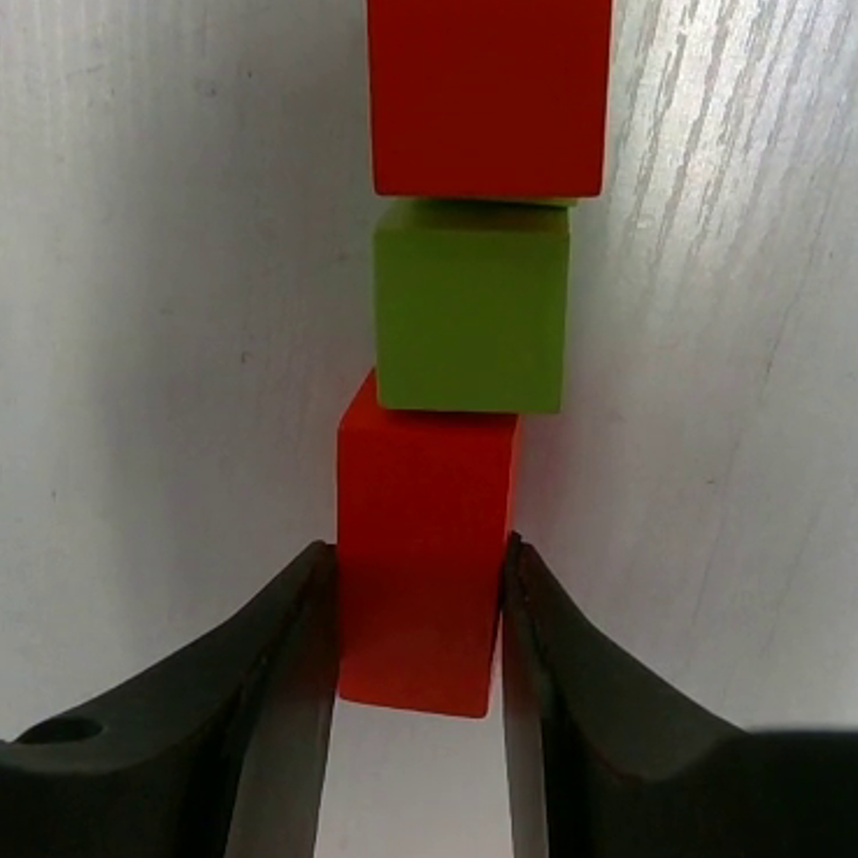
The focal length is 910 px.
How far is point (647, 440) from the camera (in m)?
0.150
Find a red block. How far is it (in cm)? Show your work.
Position in the image: (489, 29)
Endpoints: (370, 68), (608, 68)
Span in the image = 608 - 370 = 238 px
Physical span ≈ 2.4 cm
Distance = focal length * physical span / span in the image = 910 * 2.4 / 238 = 9.2 cm
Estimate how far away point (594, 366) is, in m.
0.145
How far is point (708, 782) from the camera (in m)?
0.037
